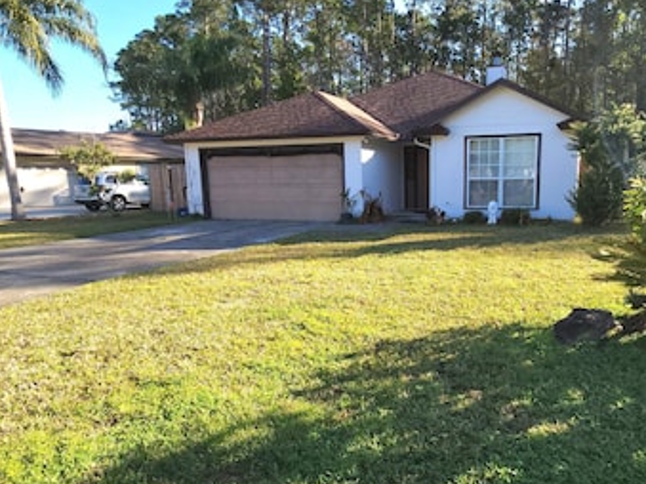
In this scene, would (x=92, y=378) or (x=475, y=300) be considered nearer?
(x=92, y=378)

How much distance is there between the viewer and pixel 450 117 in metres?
15.2

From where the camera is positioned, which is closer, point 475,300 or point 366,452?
point 366,452

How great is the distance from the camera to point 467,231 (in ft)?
42.4

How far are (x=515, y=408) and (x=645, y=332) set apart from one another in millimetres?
2145

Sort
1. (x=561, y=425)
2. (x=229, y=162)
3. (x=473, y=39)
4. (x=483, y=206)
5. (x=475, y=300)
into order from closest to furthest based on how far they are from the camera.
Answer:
(x=561, y=425)
(x=475, y=300)
(x=483, y=206)
(x=229, y=162)
(x=473, y=39)

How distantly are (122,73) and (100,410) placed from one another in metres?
43.5

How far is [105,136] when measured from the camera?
3182cm

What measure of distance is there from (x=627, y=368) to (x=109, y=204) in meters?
22.2

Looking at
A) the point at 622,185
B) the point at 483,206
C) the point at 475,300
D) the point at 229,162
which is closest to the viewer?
the point at 475,300

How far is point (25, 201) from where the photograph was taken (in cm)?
2609

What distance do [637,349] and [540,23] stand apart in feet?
106

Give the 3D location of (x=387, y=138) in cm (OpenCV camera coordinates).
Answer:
(205, -309, 1586)

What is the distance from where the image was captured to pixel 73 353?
205 inches

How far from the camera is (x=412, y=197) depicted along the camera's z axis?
1856cm

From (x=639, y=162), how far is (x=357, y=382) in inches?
441

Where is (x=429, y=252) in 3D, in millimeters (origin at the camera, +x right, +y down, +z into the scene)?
(2086, 210, 9875)

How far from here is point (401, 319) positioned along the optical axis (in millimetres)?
5645

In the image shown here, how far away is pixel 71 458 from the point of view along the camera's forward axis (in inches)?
131

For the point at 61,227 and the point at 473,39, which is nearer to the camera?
the point at 61,227

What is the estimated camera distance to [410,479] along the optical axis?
2750 millimetres

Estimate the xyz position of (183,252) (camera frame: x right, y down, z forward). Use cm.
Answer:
(-267, 24, 1122)

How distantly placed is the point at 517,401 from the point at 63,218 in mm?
19944
